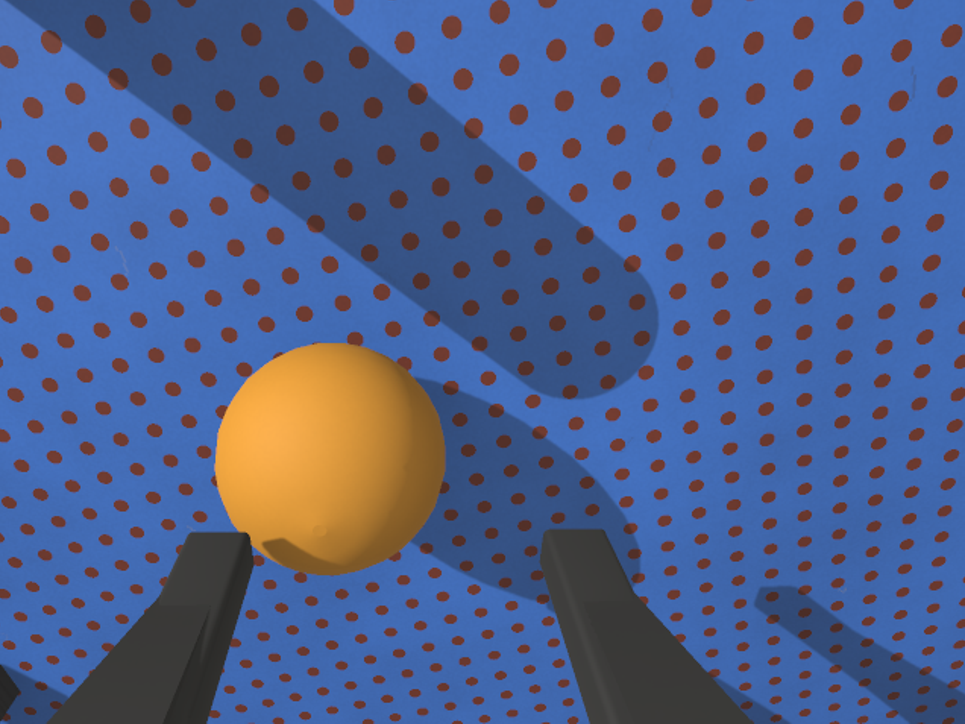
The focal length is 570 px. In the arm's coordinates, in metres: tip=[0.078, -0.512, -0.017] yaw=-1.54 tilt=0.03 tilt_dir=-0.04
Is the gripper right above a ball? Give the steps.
Ball: pixel (330, 459)
Spot straight below the gripper: (396, 522)
Error right in the image ≈ -0.010 m
Error up in the image ≈ 0.013 m
Image right, in the arm's axes = (cos(yaw), sin(yaw)) = (cos(-1.54), sin(-1.54)) = (0.031, -1.000)
Image up, in the arm's axes = (-sin(yaw), cos(yaw)) = (1.000, 0.031)
Move = error right · image right + error up · image up = -0.010 · (0.031, -1.000) + 0.013 · (1.000, 0.031) = (0.013, 0.010) m
New position = tip + move = (0.078, -0.512) + (0.013, 0.010) = (0.091, -0.502) m
Distance to move = √(0.013² + 0.010²) = 0.016 m
Lined up (within 0.02 m)? 0.016 < 0.02, so yes
